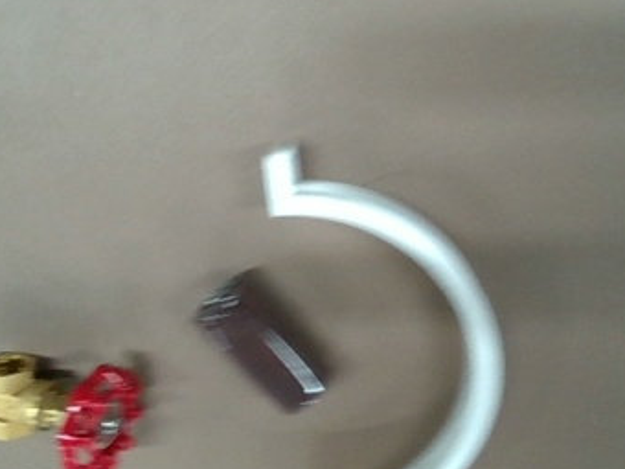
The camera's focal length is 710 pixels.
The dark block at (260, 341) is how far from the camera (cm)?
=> 30.5 cm.
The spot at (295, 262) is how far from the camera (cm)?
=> 32.2 cm.
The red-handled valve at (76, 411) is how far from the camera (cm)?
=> 30.2 cm.
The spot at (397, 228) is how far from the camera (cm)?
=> 29.1 cm.
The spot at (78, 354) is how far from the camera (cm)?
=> 34.2 cm.
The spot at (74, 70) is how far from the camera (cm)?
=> 30.6 cm.
